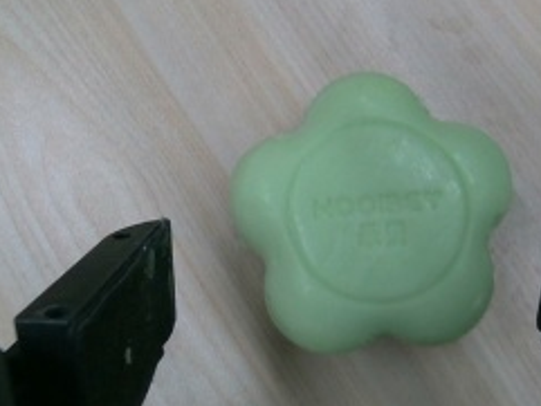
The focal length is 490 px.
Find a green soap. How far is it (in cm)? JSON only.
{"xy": [371, 194], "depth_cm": 10.3}
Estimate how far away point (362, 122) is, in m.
0.106
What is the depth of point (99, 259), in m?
0.077
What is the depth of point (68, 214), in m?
0.137
